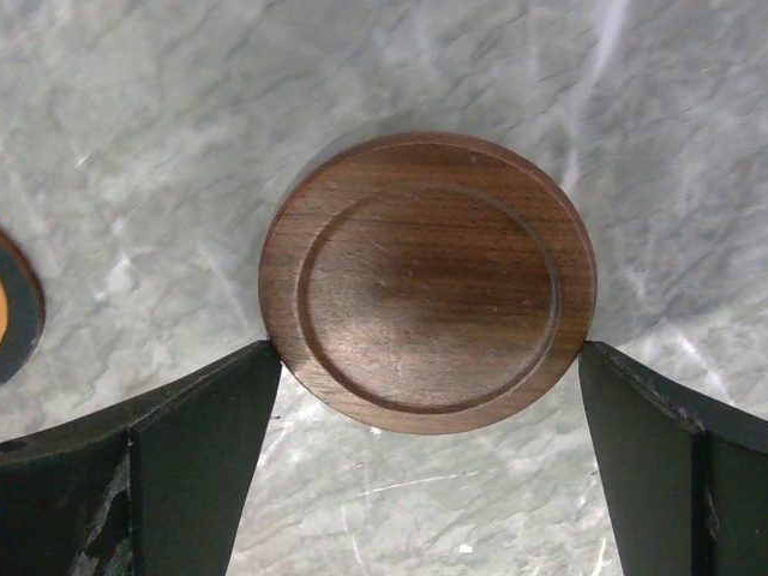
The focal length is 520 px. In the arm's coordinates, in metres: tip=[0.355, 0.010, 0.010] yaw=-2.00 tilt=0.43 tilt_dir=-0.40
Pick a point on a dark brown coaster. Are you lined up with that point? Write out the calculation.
Dark brown coaster: pixel (426, 269)
Going straight down, the gripper lands at: (428, 351)
Gap right in the picture ≈ 0.001 m
Gap up in the picture ≈ 0.030 m
Picture right, in the arm's axes = (cos(yaw), sin(yaw)) = (cos(-2.00), sin(-2.00)) = (-0.416, -0.909)
Picture up, in the arm's axes = (-sin(yaw), cos(yaw)) = (0.909, -0.416)
Move = gap right · picture right + gap up · picture up = 0.001 · (-0.416, -0.909) + 0.030 · (0.909, -0.416) = (0.027, -0.013) m
Target = tip + move = (0.355, 0.010) + (0.027, -0.013) = (0.382, -0.003) m
Distance to move = √(0.027² + (-0.013)²) = 0.030 m
Lined up (within 0.02 m)? 0.030 ≥ 0.02, so no
